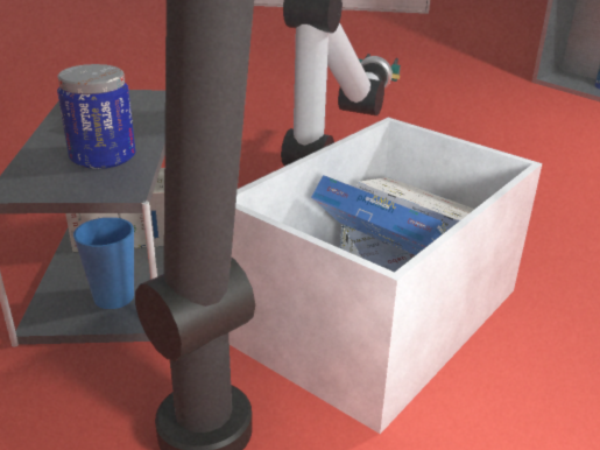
Determine whether the cup at (107, 260) is positioned farther from the camera than the spot at pixel (180, 105). Write 1 for yes and 0 for no.
Answer: 1
Depth reading at the box at (378, 216)? Give it in centimeters. Digits only.
Answer: 85.2
How much is the distance from the box at (378, 216) to the cup at (107, 260)? Give it in centimeters. Digits only.
Answer: 36.7
What distance is there between the spot at pixel (519, 234) and the jar at (96, 115)? Give it in centimeters. Digits only.
Answer: 60.2
